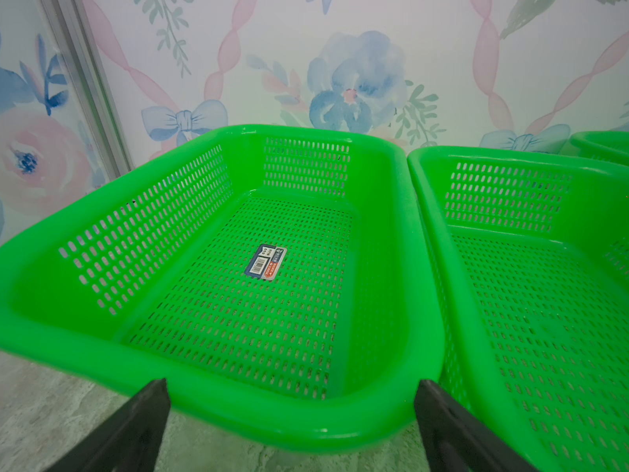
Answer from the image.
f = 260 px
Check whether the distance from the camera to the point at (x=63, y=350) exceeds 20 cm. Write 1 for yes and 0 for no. 0
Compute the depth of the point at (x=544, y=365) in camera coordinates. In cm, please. I'd say 22.8 cm.
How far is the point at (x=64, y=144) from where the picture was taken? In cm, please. About 34.5 cm from the camera.
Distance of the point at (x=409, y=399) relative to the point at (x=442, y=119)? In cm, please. Close to 45.3 cm.
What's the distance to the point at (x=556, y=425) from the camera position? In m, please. It's roughly 0.192 m from the lens.
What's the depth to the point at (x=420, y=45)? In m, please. Estimated at 0.396 m.
